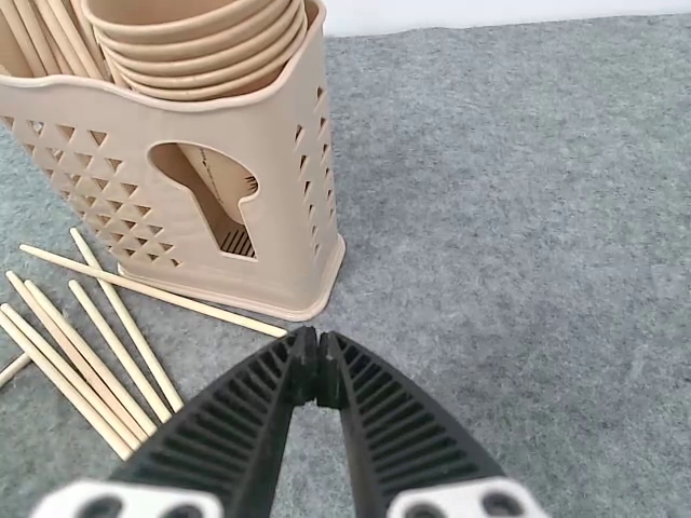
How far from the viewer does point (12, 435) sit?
0.856 ft

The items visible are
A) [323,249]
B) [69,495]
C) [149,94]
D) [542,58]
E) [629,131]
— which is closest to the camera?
[69,495]

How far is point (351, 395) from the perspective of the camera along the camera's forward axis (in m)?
0.10

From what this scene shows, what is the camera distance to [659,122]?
1.260 feet

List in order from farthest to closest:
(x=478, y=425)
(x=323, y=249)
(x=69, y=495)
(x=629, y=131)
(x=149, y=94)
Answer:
1. (x=629, y=131)
2. (x=323, y=249)
3. (x=478, y=425)
4. (x=149, y=94)
5. (x=69, y=495)

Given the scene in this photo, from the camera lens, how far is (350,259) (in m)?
0.32

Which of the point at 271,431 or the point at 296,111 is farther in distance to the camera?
the point at 296,111

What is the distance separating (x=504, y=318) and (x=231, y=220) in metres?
0.17

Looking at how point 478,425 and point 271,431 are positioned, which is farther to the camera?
point 478,425

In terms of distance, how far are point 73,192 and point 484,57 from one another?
36.0 centimetres

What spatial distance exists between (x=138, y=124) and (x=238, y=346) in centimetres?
14.2

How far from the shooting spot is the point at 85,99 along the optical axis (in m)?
0.18

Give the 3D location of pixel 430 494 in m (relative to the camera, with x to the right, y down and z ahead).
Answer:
(0.011, 0.036, 0.074)

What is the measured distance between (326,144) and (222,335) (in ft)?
0.43

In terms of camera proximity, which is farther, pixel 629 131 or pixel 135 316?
pixel 629 131

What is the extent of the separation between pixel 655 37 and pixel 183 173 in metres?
0.46

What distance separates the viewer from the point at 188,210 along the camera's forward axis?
231mm

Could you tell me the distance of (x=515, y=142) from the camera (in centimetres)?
37.8

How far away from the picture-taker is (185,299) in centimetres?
30.2

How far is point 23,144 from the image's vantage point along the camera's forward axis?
0.23 m

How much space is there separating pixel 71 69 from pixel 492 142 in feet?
0.93

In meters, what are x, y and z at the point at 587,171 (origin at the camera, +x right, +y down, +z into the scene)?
(0.169, -0.065, 0.357)

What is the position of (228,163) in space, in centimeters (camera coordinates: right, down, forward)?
(-5.3, -4.0, 20.2)
